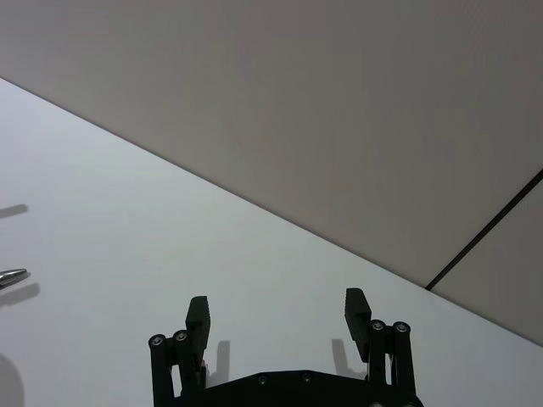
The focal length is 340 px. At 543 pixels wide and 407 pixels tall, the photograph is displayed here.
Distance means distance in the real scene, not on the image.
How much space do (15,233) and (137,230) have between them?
98mm

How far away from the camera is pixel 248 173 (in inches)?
11.99

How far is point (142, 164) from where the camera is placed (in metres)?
0.34

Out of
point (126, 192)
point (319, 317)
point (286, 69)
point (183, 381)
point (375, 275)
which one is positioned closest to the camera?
point (183, 381)

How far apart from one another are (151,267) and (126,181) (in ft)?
0.33

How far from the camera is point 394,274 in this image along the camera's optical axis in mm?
286

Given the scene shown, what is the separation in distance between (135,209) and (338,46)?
0.22 m

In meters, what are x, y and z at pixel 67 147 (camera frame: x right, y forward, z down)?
(-0.210, 0.346, -0.059)

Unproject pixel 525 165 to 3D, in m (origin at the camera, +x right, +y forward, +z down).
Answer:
(0.144, 0.185, -0.021)

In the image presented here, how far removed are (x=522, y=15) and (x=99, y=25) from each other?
29.9cm

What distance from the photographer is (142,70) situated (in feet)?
0.95

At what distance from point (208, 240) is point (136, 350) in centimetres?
10.1

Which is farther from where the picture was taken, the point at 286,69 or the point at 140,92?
the point at 140,92

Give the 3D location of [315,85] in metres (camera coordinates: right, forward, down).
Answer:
(0.031, 0.219, -0.078)

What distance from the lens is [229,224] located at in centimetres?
30.6

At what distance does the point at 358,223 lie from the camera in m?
0.28

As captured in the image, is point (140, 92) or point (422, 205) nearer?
point (422, 205)

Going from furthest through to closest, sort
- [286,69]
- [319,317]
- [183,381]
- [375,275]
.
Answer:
[375,275], [319,317], [286,69], [183,381]

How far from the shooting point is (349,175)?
0.25 m

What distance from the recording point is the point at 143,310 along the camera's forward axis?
0.811ft

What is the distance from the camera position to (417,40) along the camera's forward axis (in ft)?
0.57

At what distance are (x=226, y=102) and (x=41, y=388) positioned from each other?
233 mm
